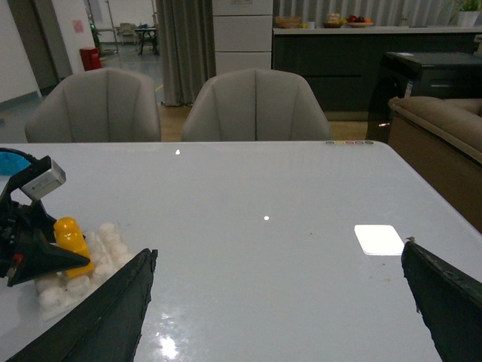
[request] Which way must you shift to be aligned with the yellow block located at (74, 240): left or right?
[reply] left
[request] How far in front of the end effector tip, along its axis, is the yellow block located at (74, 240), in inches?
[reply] roughly 8.7in
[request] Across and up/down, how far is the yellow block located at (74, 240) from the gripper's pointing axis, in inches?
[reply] 8.9in left and 7.3in down
